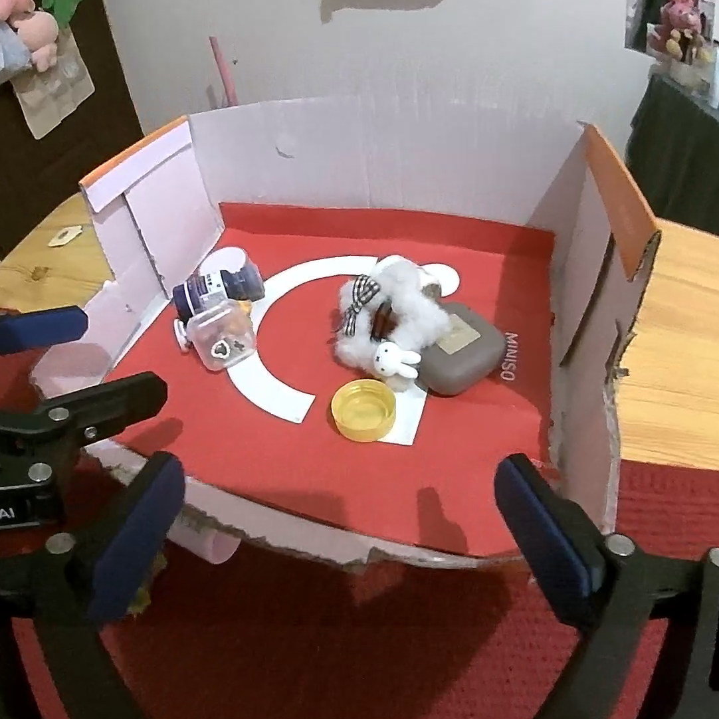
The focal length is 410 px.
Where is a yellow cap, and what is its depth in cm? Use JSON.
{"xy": [364, 407], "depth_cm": 19.5}
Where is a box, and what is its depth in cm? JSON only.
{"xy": [526, 206], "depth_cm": 23.0}
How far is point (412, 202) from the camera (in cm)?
26.1
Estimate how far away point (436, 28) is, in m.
0.88
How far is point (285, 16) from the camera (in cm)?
96.5
